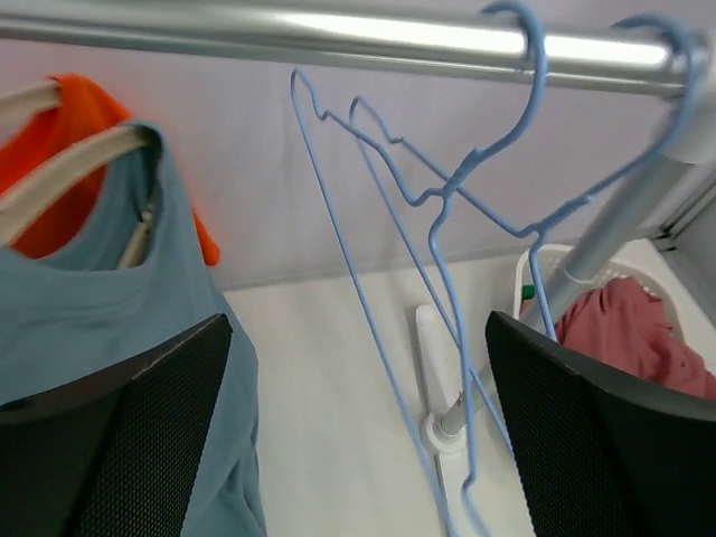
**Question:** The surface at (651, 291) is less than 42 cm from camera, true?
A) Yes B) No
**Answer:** B

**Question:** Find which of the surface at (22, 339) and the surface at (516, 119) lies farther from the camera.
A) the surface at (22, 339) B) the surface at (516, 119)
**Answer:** B

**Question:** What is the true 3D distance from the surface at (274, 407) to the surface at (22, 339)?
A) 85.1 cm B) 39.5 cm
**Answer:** B

